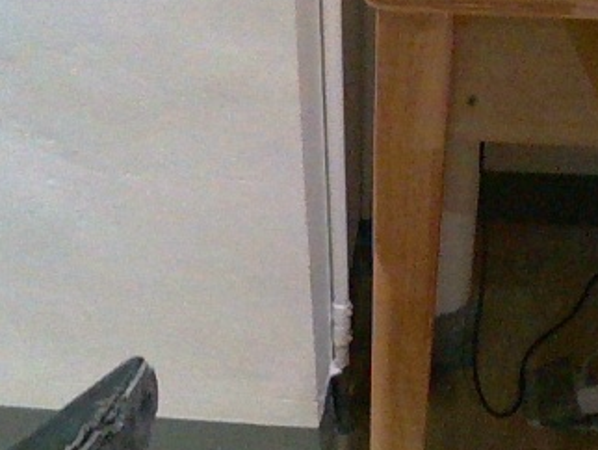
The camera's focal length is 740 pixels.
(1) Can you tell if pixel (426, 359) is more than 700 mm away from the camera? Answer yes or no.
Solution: no
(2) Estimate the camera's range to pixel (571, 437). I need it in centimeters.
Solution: 101.8 cm
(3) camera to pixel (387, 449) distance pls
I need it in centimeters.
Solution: 50.7 cm
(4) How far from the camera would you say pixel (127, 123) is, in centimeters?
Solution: 75.0 cm
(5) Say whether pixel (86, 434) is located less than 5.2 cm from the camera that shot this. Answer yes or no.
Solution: no
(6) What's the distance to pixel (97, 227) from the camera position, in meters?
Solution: 0.822 m
